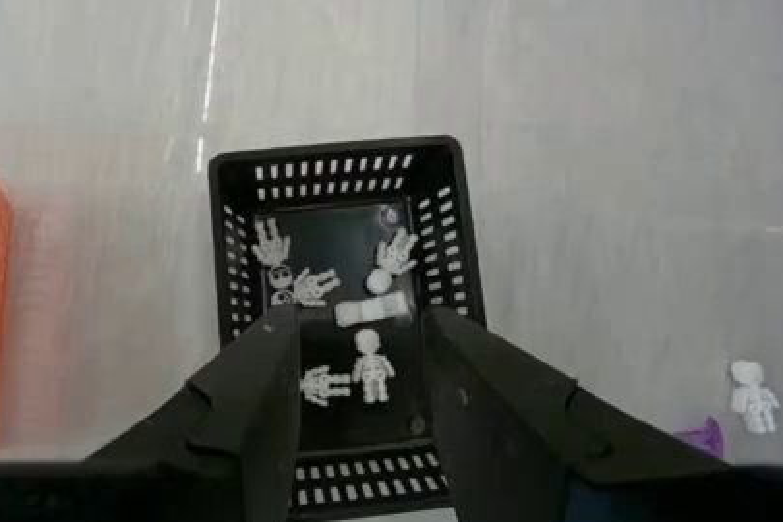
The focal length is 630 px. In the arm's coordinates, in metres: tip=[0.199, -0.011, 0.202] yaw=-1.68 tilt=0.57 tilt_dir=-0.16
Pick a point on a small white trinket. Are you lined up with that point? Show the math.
Small white trinket: pixel (372, 370)
Spot straight below the gripper: (314, 352)
Offset right in the picture ≈ 0.027 m
Offset up in the picture ≈ -0.008 m
Picture right, in the arm's axes = (cos(yaw), sin(yaw)) = (cos(-1.68), sin(-1.68)) = (-0.109, -0.994)
Picture up, in the arm's axes = (-sin(yaw), cos(yaw)) = (0.994, -0.109)
Move = offset right × picture right + offset up × picture up = 0.027 × (-0.109, -0.994) + (-0.008) × (0.994, -0.109) = (-0.011, -0.026) m
Goal = tip + move = (0.199, -0.011) + (-0.011, -0.026) = (0.188, -0.037) m
Length of the move = √((-0.011)² + (-0.026)²) = 0.028 m
Lined up (within 0.02 m)? 0.028 ≥ 0.02, so no
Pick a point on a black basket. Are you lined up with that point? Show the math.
Black basket: pixel (343, 192)
Spot straight below the gripper: (314, 352)
Offset right in the picture ≈ 0.013 m
Offset up in the picture ≈ 0.079 m
Picture right, in the arm's axes = (cos(yaw), sin(yaw)) = (cos(-1.68), sin(-1.68)) = (-0.109, -0.994)
Picture up, in the arm's axes = (-sin(yaw), cos(yaw)) = (0.994, -0.109)
Move = offset right × picture right + offset up × picture up = 0.013 × (-0.109, -0.994) + 0.079 × (0.994, -0.109) = (0.077, -0.022) m
Goal = tip + move = (0.199, -0.011) + (0.077, -0.022) = (0.276, -0.033) m
Length of the move = √(0.077² + (-0.022)²) = 0.080 m
Lined up (within 0.02 m)? 0.080 ≥ 0.02, so no
